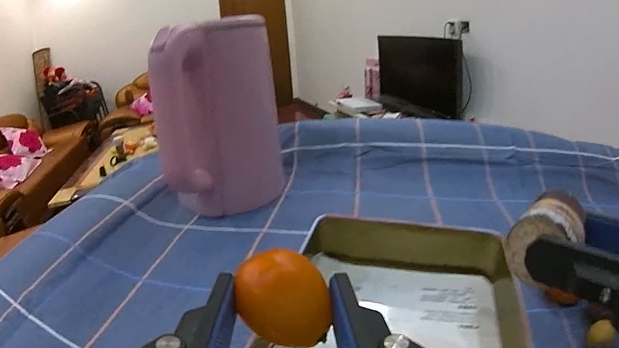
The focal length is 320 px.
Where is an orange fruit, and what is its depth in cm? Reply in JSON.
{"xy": [282, 297], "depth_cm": 10.5}
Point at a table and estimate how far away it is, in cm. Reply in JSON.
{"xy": [397, 168], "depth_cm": 40.2}
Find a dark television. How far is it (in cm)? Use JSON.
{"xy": [421, 75], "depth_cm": 165.7}
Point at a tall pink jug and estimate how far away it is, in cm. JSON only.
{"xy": [218, 120], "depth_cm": 31.6}
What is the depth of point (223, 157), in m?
0.33
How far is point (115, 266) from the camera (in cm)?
27.5
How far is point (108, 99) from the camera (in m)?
3.64
